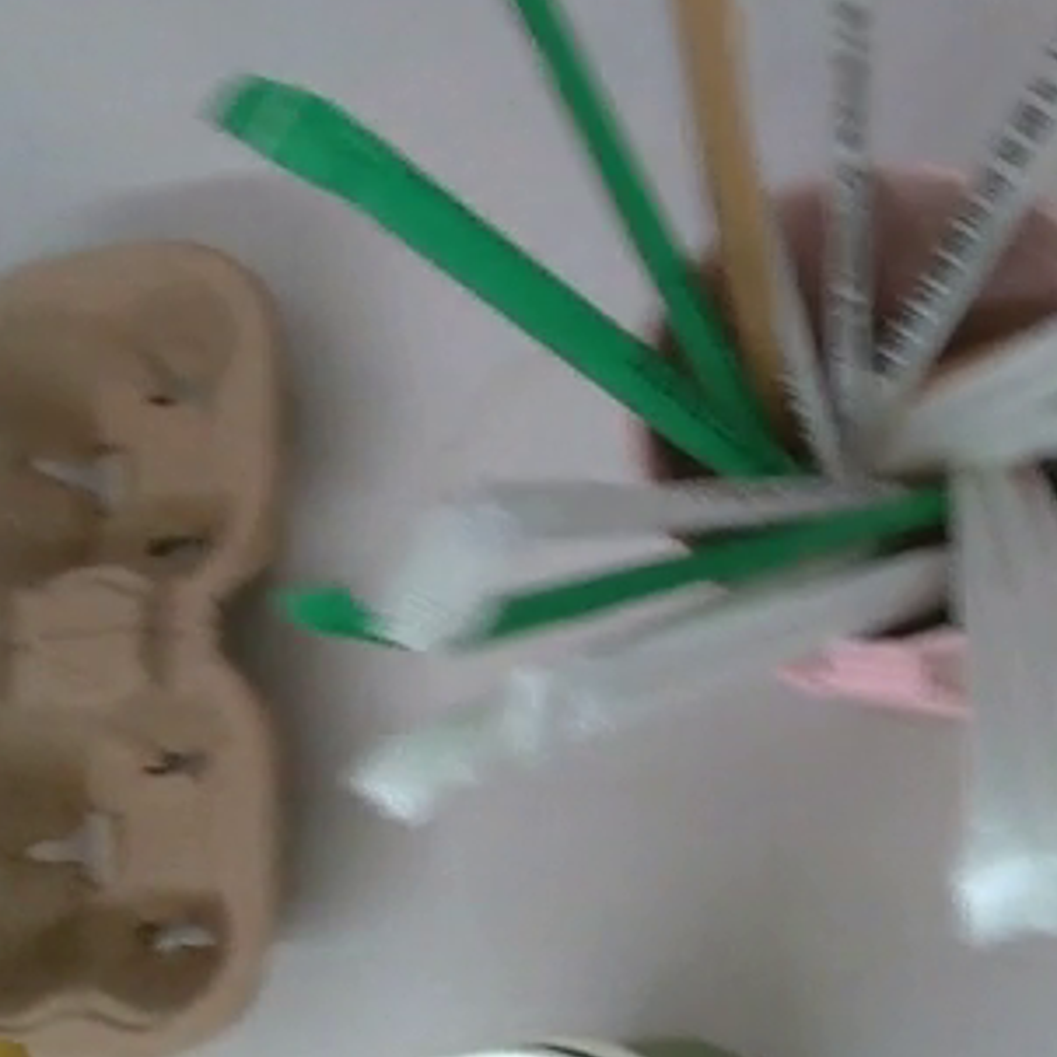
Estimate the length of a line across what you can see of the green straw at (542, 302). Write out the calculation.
Physical size ≈ 12.2 cm
Edges: (235, 85), (779, 469)
Apparent size = √((779 − 235)² + (469 − 85)²) = 666 px
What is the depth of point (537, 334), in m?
0.24
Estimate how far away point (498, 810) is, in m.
0.37
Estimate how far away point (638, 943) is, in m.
0.36
